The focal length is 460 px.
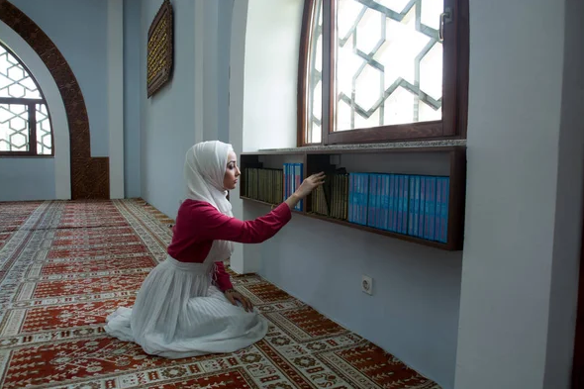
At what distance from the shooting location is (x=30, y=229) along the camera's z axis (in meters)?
5.26

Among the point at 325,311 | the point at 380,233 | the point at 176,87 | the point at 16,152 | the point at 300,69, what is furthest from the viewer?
the point at 16,152

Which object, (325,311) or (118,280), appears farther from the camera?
(118,280)

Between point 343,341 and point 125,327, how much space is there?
1.06m

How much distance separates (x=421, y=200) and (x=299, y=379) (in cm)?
85

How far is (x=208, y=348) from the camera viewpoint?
2.03m

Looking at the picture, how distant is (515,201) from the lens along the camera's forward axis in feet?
4.09

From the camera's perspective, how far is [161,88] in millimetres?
6638

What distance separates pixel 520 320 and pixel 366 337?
104cm

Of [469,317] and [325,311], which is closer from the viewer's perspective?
[469,317]

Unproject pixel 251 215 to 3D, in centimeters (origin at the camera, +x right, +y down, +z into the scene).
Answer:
(-29, 15, 338)

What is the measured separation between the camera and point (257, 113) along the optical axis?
10.6 feet

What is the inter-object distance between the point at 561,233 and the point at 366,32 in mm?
1634

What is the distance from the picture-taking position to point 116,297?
9.43 feet

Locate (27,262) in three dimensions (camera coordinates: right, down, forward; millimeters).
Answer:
(-2135, 551, 3704)

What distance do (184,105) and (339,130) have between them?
2987mm

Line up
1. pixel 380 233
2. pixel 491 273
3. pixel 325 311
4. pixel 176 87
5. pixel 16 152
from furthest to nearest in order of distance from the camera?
pixel 16 152, pixel 176 87, pixel 325 311, pixel 380 233, pixel 491 273

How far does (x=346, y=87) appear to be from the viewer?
2.65 m

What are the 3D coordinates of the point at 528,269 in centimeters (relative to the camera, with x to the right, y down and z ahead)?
(63, 20, 122)

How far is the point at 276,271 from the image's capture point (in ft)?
10.4

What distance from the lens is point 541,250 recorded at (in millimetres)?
1185

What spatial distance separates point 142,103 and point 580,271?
28.0ft
